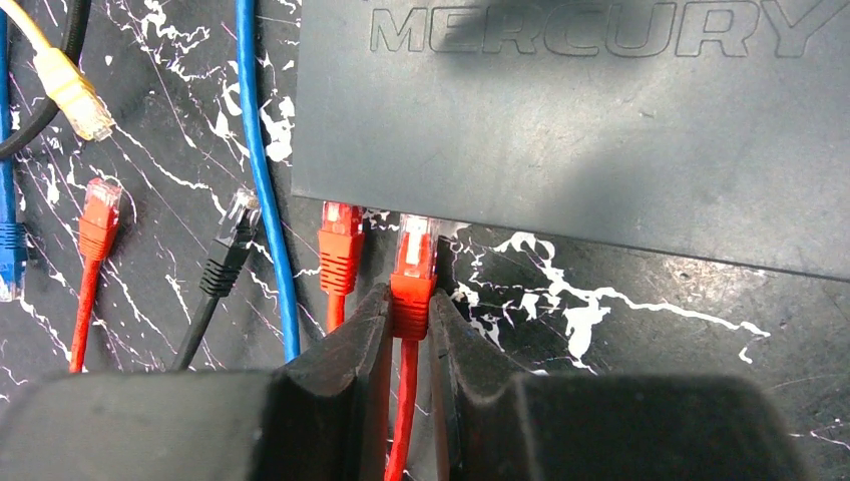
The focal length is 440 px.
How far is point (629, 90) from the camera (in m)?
0.10
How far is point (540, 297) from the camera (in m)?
0.14
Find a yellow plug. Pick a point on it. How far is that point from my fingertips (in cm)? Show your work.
Where the fingertips would meet: pixel (410, 296), depth: about 14.9 cm
Yellow plug: pixel (69, 89), depth: about 16.1 cm
Forward = object depth - fingertip depth = 16.1 - 14.9 = 1.2 cm
Right of the fingertips: about -12.9 cm
Down from the fingertips: about -7.6 cm
Total distance = sqrt(forward^2 + right^2 + down^2) = sqrt(1.2^2 + (-12.9)^2 + (-7.6)^2) = 15.0 cm
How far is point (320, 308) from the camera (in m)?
0.17
